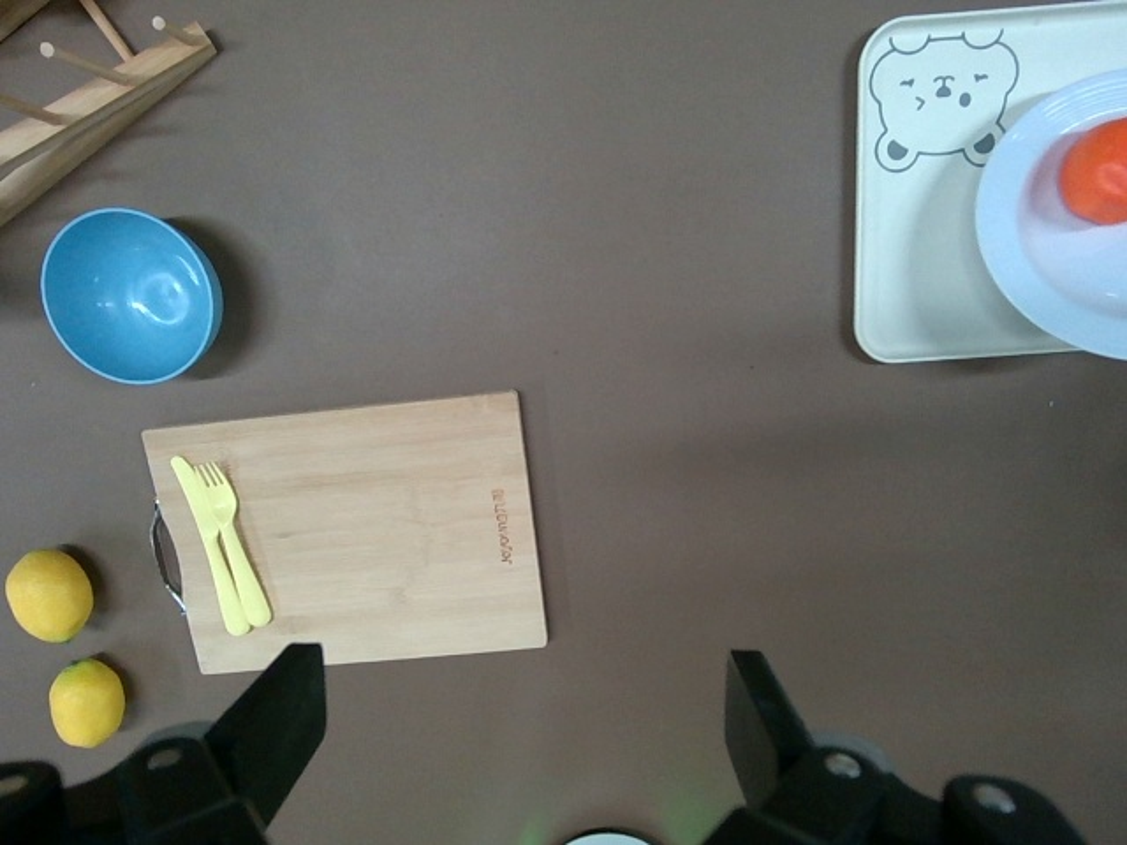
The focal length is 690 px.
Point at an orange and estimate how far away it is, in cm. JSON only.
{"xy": [1096, 173], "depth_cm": 50.2}
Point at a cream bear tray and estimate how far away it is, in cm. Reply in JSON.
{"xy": [916, 231], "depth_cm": 55.7}
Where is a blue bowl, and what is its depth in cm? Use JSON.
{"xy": [131, 294], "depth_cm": 56.3}
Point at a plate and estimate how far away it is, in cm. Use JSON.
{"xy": [1057, 231], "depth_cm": 55.5}
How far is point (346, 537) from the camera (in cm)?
61.0
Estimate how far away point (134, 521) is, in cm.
62.0
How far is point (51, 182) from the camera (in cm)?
55.2
